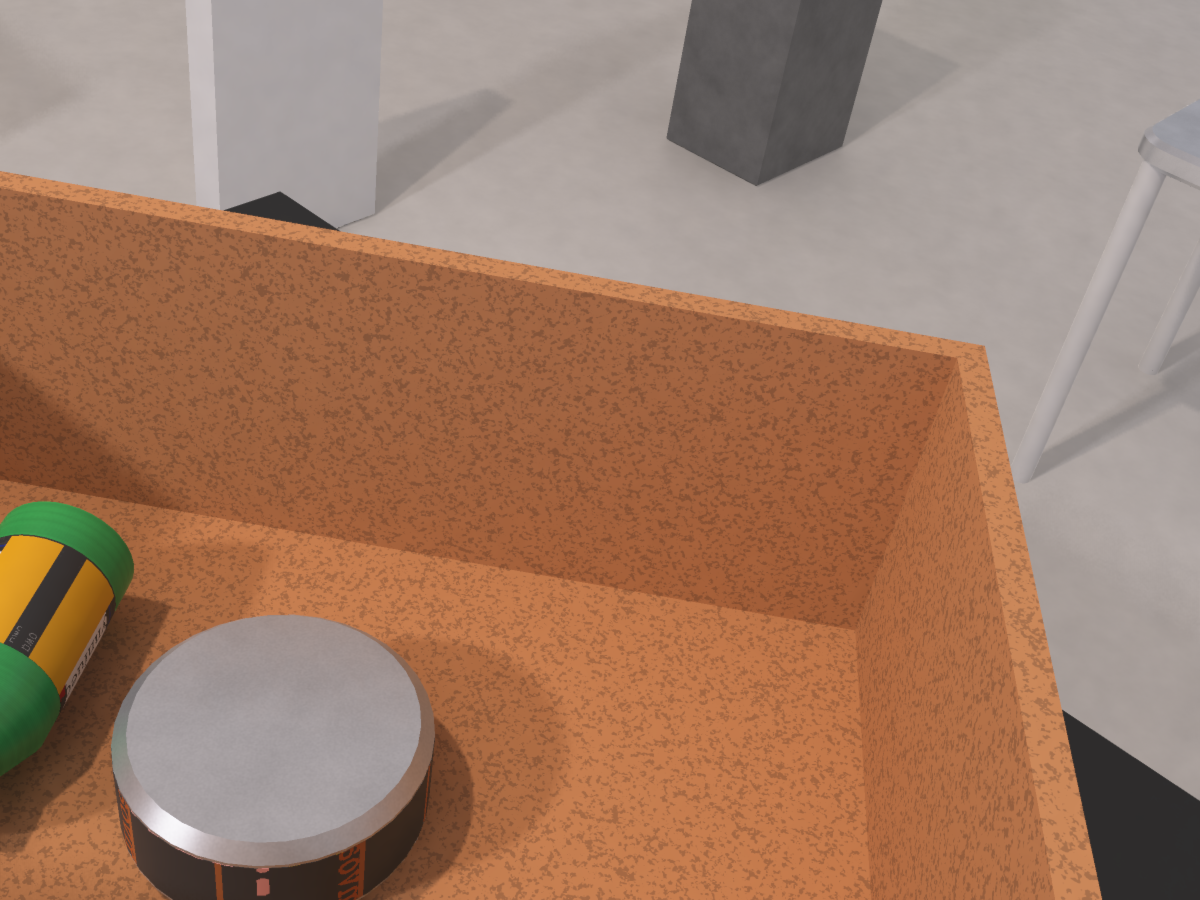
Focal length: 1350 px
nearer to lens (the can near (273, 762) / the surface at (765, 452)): can near (273, 762)
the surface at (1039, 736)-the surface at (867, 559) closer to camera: surface at (1039, 736)
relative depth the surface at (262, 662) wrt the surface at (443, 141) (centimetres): -177.7
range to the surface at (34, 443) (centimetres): 45.7
